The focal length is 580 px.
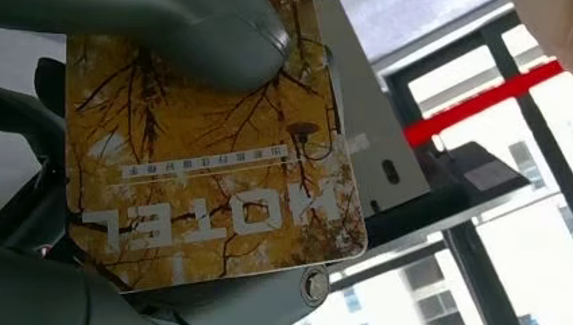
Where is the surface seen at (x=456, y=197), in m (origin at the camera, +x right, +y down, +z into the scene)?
(0.287, 0.059, 0.997)

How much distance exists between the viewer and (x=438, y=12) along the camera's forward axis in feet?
9.764

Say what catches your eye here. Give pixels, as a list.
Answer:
- yellow-orange room key card [216, 174]

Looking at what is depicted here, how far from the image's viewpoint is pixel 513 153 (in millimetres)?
3448

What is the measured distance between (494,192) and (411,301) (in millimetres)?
2661

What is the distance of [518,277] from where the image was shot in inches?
131.05

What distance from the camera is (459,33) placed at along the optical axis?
3281 millimetres

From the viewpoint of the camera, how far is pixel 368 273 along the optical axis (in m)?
3.637

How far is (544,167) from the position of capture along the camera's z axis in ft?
11.059

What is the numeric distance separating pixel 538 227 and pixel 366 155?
104.35 inches

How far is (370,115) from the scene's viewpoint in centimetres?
105.4

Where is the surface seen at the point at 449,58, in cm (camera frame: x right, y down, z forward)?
(95.9, -61.4, 344.5)

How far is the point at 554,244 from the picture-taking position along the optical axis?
328.0 centimetres

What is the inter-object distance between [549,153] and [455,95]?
24.42 inches
